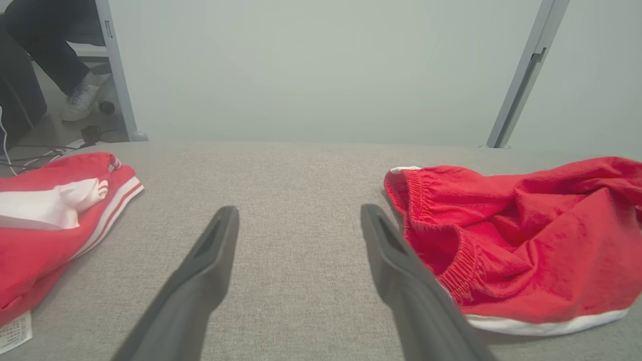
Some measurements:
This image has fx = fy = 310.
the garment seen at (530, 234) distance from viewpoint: 0.291 m.
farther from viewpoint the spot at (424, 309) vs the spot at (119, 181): The spot at (119, 181).
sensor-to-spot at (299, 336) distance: 0.223 m.
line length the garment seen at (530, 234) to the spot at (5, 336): 0.439 m.
